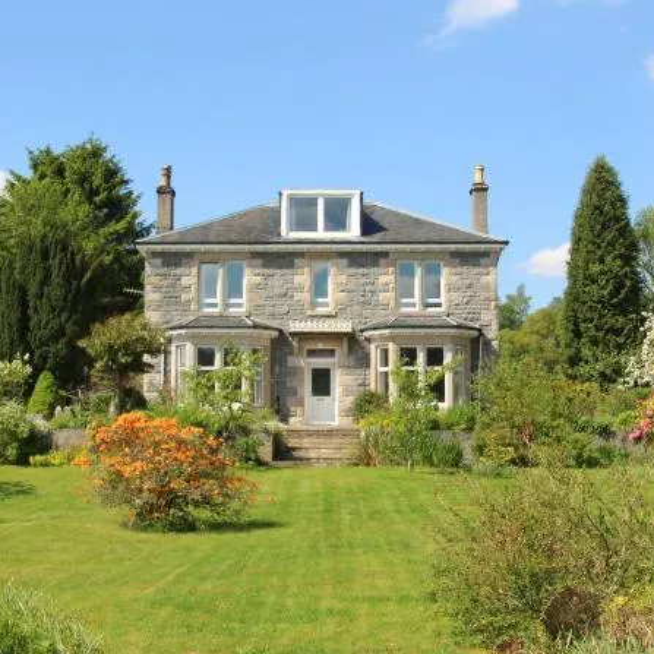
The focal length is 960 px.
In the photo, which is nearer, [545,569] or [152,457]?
[545,569]

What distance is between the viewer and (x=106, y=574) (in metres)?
11.4

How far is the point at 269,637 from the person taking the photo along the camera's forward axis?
860 centimetres

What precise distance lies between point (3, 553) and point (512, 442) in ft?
39.8

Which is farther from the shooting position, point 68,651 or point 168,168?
point 168,168

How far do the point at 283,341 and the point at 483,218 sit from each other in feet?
27.7

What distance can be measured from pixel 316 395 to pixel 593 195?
664 inches

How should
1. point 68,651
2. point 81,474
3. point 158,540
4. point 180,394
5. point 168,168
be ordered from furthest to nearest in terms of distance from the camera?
point 168,168 → point 180,394 → point 81,474 → point 158,540 → point 68,651

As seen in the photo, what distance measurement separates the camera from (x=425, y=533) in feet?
45.5

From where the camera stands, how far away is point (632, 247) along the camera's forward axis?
1641 inches

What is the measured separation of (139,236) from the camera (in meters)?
49.6

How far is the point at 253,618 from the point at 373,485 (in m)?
11.4

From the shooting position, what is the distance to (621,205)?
41848 millimetres

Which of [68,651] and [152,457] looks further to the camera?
[152,457]

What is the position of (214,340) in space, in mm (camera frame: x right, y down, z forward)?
(-3717, 436, 31723)

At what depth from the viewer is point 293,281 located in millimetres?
33049

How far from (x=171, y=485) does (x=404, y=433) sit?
35.3 feet

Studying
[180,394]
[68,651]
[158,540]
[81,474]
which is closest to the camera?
[68,651]

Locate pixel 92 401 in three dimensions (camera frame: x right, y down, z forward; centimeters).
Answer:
(-725, 231, 2968)

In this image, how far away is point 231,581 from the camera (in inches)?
428

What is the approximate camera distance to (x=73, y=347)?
34.3 metres

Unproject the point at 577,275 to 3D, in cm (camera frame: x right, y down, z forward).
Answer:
(1075, -219, 4169)

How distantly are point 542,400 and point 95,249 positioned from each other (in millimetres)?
27475
